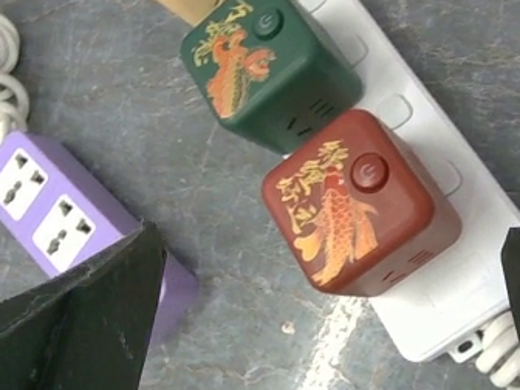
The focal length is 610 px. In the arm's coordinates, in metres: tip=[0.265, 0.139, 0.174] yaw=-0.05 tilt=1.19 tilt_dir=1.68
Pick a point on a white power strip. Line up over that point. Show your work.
White power strip: pixel (452, 299)
Going straight down, the gripper lands at: (446, 286)
Offset right in the image ≈ 0.002 m
Offset up in the image ≈ -0.006 m
Image right, in the arm's axes = (cos(yaw), sin(yaw)) = (cos(-0.05), sin(-0.05)) = (0.999, -0.050)
Image up, in the arm's axes = (-sin(yaw), cos(yaw)) = (0.050, 0.999)
Move = offset right × image right + offset up × image up = 0.002 × (0.999, -0.050) + (-0.006) × (0.050, 0.999) = (0.002, -0.006) m
New position = tip + move = (0.265, 0.139) + (0.002, -0.006) = (0.267, 0.133) m
Length of the move = √(0.002² + (-0.006)²) = 0.006 m
Already lined up (within 0.02 m)? 0.006 < 0.02, so yes
